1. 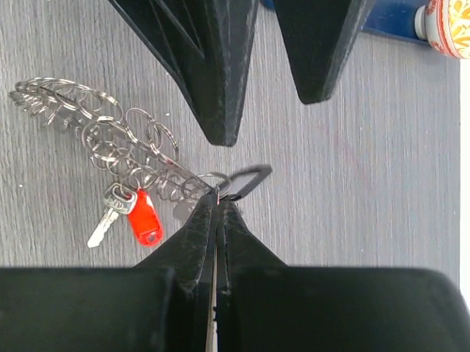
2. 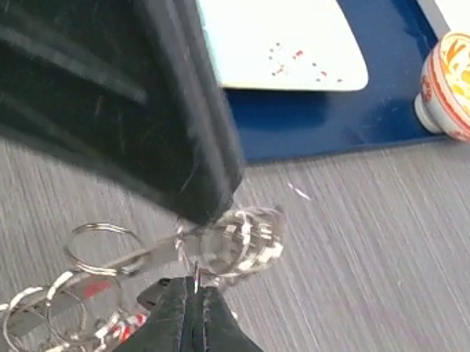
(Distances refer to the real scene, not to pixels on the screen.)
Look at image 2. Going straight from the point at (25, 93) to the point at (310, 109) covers 0.369 m.
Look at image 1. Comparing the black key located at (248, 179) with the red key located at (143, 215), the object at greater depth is the black key.
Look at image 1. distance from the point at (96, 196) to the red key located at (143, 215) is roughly 0.039 m
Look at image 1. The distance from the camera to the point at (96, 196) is 0.277 m.
